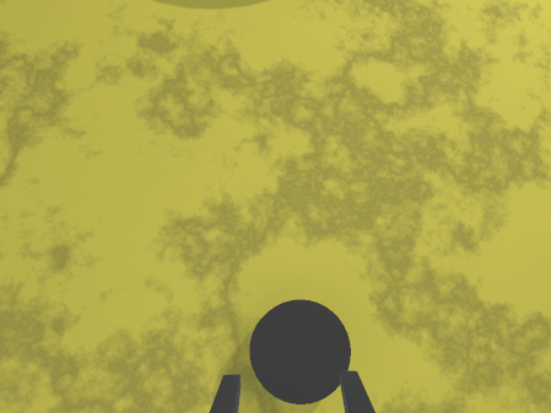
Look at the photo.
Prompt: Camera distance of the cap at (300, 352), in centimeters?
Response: 19.4 cm.

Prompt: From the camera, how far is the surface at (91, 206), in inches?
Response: 8.7 in.

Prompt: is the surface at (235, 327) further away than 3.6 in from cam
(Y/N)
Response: Y.

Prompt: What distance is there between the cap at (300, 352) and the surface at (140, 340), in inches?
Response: 3.0 in.

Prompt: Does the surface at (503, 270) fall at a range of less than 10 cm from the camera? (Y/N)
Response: N.

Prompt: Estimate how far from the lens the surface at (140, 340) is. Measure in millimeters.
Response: 205 mm.

